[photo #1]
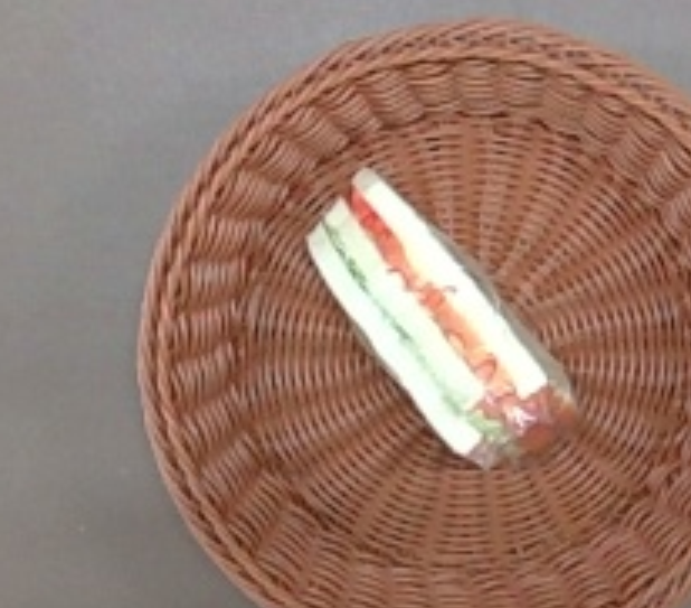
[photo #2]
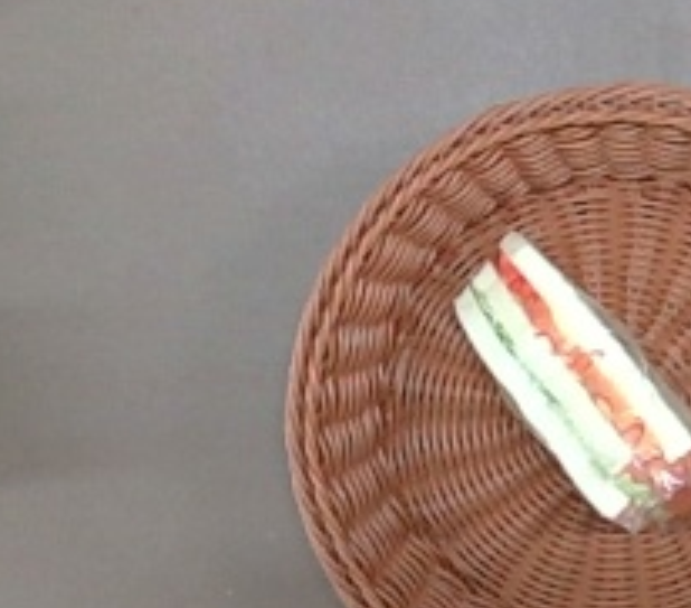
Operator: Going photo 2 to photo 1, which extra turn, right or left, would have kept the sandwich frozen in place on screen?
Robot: left
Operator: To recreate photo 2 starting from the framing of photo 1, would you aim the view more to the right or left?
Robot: left
